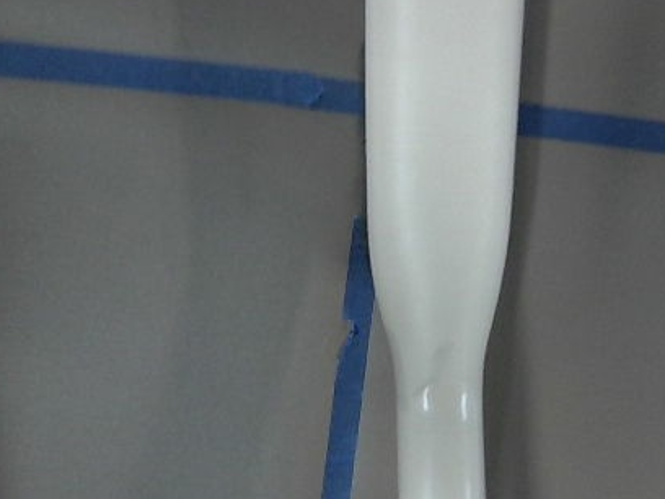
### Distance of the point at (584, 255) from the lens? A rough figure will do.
243 millimeters

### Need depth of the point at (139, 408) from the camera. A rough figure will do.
252 millimeters

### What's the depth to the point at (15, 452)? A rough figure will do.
254 millimeters

